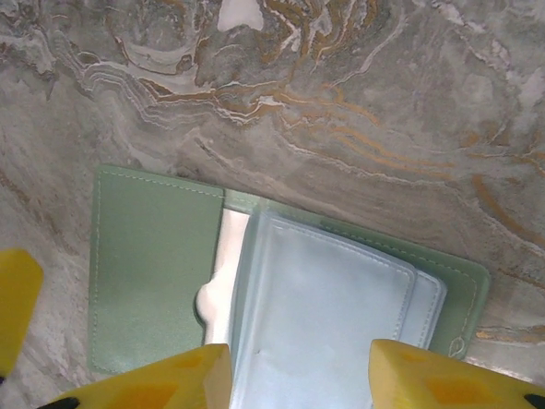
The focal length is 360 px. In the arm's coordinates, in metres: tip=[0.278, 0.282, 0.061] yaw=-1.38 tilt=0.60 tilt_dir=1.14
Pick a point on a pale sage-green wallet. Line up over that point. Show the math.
Pale sage-green wallet: pixel (157, 222)
Where the gripper would land: (358, 306)
Error right in the image ≈ -0.101 m
Error up in the image ≈ 0.028 m
Image right, in the arm's axes = (cos(yaw), sin(yaw)) = (cos(-1.38), sin(-1.38)) = (0.190, -0.982)
Image up, in the arm's axes = (-sin(yaw), cos(yaw)) = (0.982, 0.190)
Move = error right × image right + error up × image up = -0.101 × (0.190, -0.982) + 0.028 × (0.982, 0.190) = (0.008, 0.105) m
Goal = tip + move = (0.278, 0.282) + (0.008, 0.105) = (0.286, 0.387) m
Length of the move = √(0.008² + 0.105²) = 0.105 m
Lined up before moving (within 0.02 m)? 0.105 ≥ 0.02, so no
